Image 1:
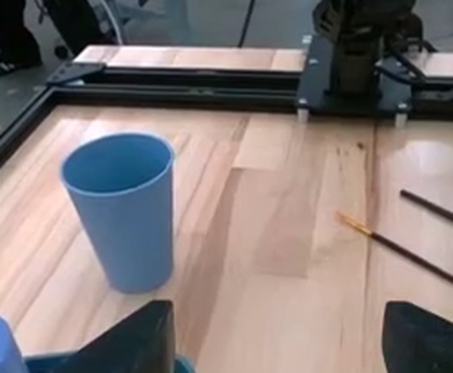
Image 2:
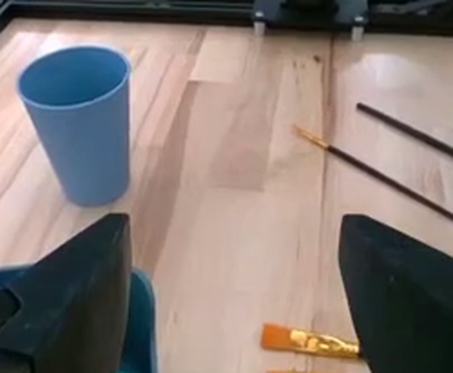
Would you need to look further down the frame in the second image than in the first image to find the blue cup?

no

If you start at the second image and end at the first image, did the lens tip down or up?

up

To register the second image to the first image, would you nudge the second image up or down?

down

